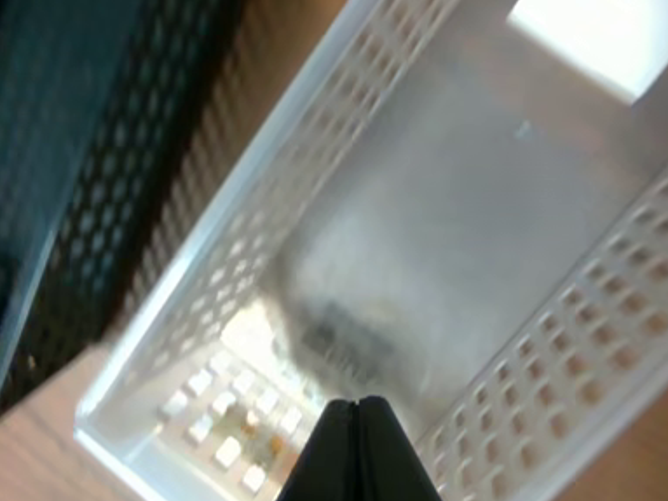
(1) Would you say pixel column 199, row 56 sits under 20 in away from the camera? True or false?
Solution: True.
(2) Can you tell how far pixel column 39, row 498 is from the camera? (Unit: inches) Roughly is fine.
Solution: 12 in.
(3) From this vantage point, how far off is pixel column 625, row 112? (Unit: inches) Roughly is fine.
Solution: 9 in.
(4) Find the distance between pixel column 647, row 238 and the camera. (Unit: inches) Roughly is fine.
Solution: 8 in.
